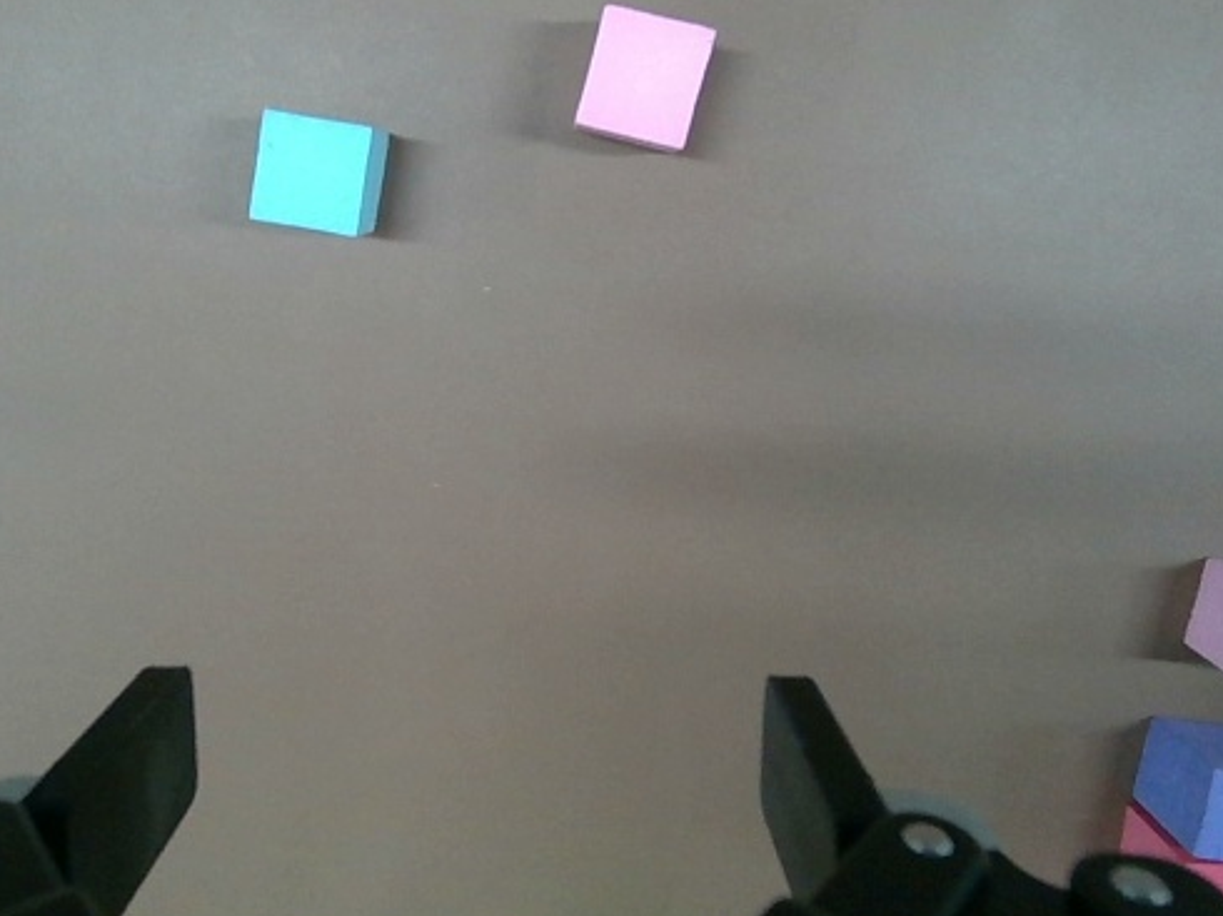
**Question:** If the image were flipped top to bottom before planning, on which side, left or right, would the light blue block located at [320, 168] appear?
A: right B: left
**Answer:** B

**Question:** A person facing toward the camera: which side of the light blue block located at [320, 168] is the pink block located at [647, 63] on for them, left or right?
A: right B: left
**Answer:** B

